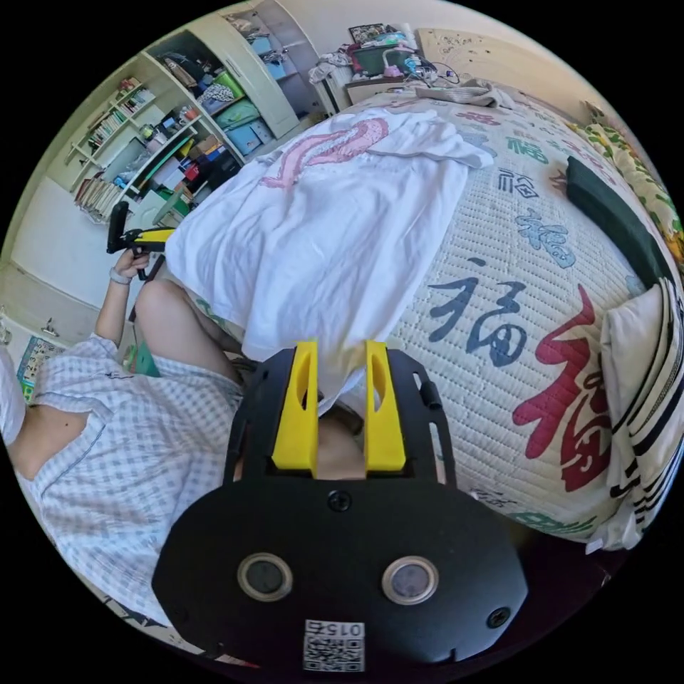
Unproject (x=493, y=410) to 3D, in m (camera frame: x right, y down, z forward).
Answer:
(0.111, 0.048, 0.119)

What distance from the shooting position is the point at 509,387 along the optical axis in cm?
11.5

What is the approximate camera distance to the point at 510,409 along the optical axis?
0.113m

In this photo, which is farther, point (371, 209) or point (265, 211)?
point (265, 211)

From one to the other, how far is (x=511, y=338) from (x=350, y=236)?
17.8cm

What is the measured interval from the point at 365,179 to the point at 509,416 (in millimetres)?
303

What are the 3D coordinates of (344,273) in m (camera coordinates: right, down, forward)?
(0.001, -0.067, 0.180)

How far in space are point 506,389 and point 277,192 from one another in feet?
1.310

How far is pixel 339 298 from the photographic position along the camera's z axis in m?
0.174

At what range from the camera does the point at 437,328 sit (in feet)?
0.468

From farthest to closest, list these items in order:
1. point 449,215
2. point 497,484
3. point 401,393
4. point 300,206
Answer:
point 300,206, point 449,215, point 497,484, point 401,393

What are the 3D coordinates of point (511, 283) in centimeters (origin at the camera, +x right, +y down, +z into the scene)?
(14.4, -5.3, 13.0)

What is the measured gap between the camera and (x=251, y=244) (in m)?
0.234

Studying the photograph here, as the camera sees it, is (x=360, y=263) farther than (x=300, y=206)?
No

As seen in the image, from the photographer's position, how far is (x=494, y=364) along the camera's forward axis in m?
0.122

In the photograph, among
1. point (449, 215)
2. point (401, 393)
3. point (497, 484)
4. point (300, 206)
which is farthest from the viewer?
point (300, 206)

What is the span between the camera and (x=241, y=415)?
72 mm

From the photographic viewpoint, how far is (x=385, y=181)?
0.658 feet

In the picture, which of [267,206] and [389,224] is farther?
[267,206]

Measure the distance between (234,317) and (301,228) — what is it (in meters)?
0.149

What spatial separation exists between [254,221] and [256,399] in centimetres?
29.2

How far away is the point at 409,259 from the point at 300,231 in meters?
0.128

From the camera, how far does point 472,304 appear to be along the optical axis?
13.8cm
